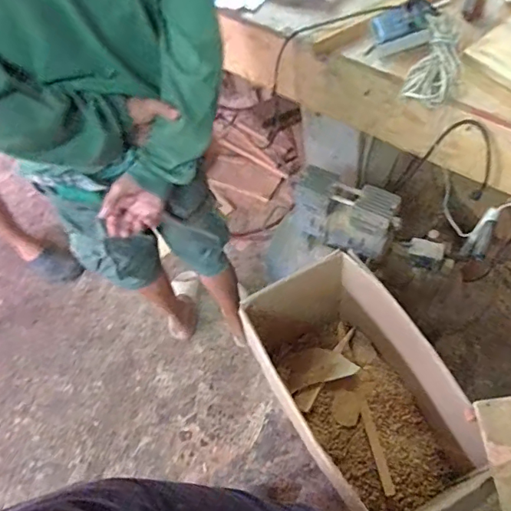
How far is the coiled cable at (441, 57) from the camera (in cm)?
105.3
